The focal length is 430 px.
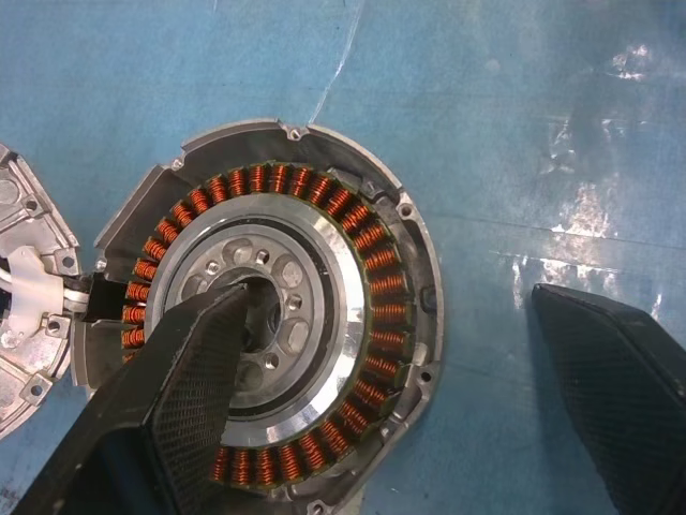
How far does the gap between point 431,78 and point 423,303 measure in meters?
0.074

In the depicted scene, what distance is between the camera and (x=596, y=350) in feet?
0.248

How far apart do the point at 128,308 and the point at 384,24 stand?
118mm

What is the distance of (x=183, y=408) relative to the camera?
0.066 meters

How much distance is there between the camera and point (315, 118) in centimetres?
13.8

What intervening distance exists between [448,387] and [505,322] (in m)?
0.022

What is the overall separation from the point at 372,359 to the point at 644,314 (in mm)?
52

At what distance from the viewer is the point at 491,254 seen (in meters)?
0.112

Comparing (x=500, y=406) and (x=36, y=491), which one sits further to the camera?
(x=500, y=406)

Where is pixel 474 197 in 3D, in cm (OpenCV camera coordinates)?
(3.5, -1.7, 11.7)

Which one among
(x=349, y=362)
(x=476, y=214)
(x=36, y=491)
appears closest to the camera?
(x=36, y=491)

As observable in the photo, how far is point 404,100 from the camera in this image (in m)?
0.129

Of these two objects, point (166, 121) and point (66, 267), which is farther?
point (166, 121)

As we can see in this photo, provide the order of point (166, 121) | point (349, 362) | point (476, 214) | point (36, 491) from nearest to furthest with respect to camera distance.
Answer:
point (36, 491), point (349, 362), point (476, 214), point (166, 121)

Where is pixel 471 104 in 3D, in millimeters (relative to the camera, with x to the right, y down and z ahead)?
(36, -45, 122)

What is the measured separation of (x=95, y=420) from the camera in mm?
58

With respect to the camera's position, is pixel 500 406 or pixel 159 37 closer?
pixel 500 406

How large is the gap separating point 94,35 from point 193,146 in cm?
12.4

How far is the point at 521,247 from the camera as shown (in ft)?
0.362

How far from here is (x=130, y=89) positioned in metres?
0.169

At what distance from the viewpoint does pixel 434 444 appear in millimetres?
108

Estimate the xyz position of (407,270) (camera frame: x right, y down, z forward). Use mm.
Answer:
(14, 2, 94)

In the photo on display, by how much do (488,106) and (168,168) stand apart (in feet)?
0.295
